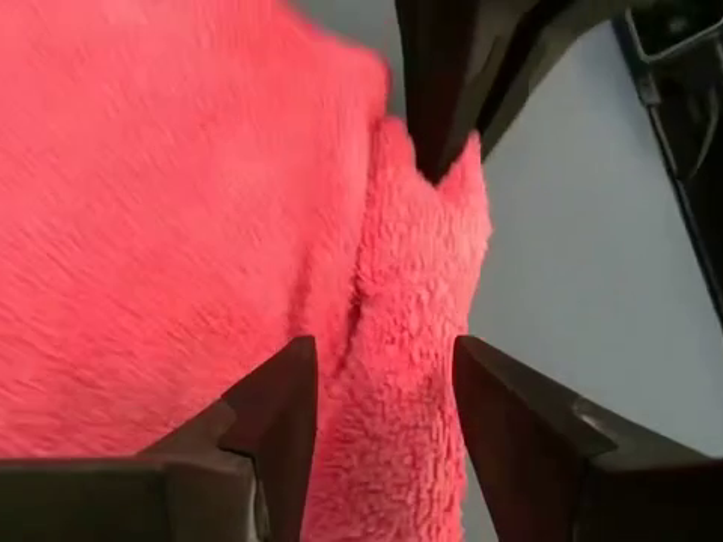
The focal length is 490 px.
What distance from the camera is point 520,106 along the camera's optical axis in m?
0.15

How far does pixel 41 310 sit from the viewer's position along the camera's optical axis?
0.10m

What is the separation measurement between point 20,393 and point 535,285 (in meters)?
0.19

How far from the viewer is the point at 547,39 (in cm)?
13.8

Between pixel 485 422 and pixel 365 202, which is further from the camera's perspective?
pixel 365 202

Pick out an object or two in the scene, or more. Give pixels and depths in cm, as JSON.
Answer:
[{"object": "towel", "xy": [127, 226], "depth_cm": 11.9}]

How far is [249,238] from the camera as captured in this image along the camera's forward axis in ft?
0.45

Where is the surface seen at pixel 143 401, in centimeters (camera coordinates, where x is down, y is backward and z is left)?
(3.0, -11.1, 5.1)

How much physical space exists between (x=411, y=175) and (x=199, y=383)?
8.8 cm

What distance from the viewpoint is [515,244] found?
211 millimetres

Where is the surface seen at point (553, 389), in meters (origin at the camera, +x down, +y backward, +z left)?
(0.019, -0.079, -0.031)

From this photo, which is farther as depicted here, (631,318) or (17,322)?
(631,318)

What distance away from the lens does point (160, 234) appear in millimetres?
124

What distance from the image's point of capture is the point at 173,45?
0.14 metres

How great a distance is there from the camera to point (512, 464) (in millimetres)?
78

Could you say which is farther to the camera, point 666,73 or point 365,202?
point 666,73

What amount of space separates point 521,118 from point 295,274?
155 mm
